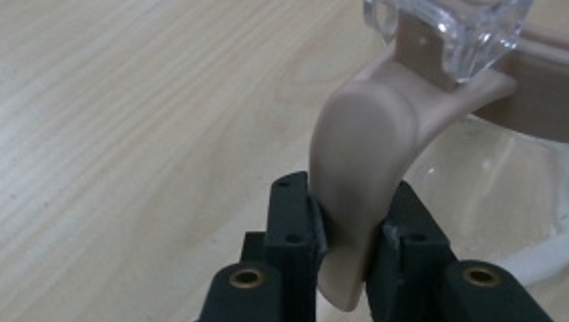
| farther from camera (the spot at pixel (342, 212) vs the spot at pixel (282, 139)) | the spot at pixel (282, 139) |
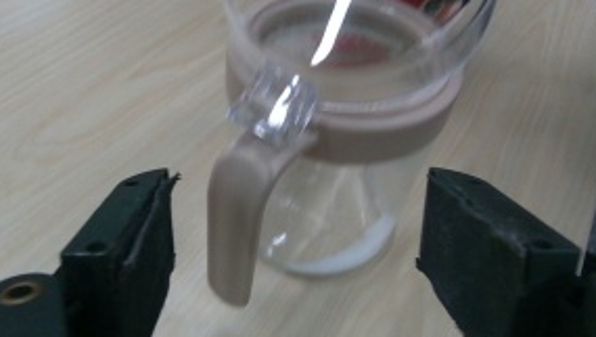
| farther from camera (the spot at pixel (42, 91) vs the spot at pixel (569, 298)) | the spot at pixel (42, 91) |
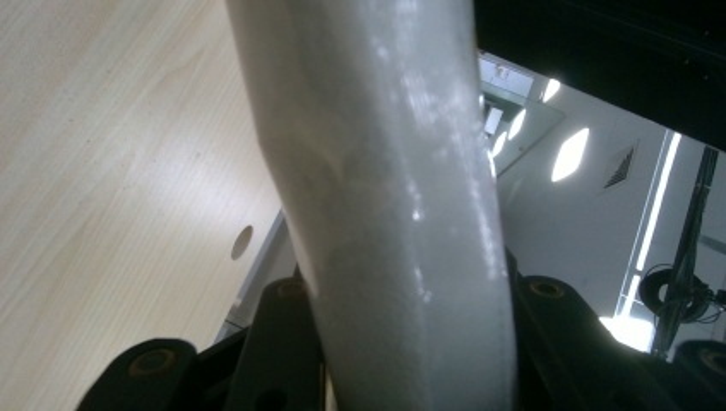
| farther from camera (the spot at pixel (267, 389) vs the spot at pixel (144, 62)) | the spot at pixel (144, 62) |
